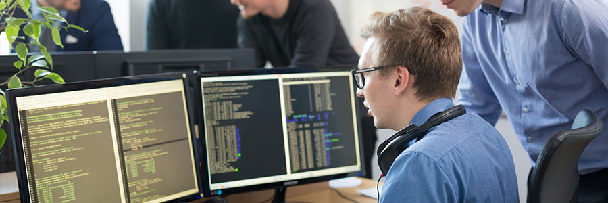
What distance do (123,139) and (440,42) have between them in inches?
28.7

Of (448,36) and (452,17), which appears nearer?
(448,36)

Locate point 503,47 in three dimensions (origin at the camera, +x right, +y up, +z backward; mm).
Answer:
(595, 162, -1562)

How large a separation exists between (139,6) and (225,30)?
821 mm

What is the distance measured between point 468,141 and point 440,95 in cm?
14

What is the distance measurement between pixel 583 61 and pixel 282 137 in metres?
0.83

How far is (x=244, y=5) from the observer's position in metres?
2.45

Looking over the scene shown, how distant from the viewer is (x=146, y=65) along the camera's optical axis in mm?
1656

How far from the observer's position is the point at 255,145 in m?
1.44

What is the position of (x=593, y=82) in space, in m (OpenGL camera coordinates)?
(0.76, 0.05, -1.38)

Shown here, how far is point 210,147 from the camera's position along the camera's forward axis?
1.38m

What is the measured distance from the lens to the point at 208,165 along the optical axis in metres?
1.38

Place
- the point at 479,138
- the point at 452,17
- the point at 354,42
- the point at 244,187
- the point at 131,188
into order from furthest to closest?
1. the point at 354,42
2. the point at 452,17
3. the point at 244,187
4. the point at 131,188
5. the point at 479,138

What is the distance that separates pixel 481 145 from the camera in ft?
3.25

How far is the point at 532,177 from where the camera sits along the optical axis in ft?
3.05

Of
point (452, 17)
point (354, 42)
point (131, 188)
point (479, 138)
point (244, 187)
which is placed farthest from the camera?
point (354, 42)

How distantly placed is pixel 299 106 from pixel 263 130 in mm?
126

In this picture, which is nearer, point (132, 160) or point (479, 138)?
point (479, 138)

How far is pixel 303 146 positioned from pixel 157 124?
0.42 metres

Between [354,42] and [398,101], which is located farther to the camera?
[354,42]

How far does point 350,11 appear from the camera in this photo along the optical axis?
3.79m

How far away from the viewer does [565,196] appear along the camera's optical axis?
103 centimetres

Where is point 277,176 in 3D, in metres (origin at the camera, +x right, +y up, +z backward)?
(-0.07, -0.21, -1.46)
